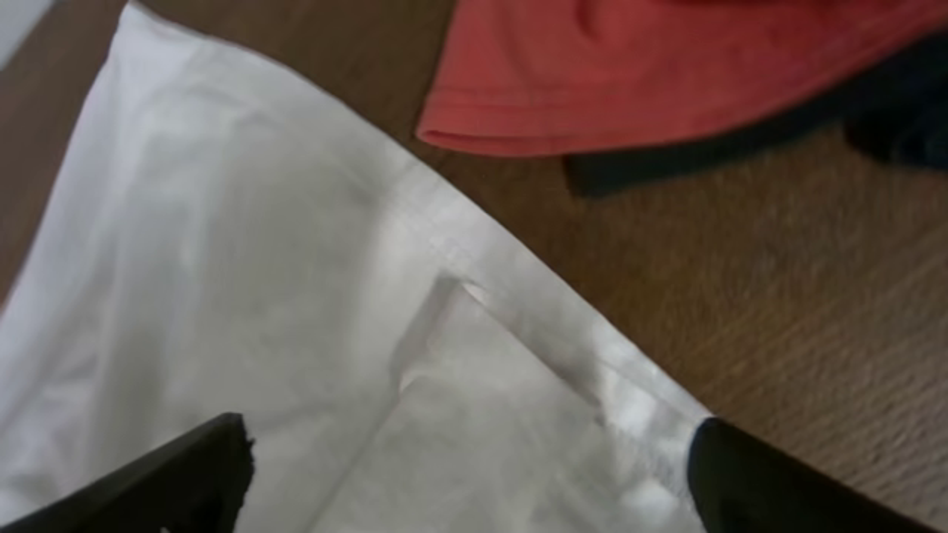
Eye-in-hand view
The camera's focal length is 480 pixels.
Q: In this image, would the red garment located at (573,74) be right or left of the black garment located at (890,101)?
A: left
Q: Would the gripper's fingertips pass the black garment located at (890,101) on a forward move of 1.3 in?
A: no
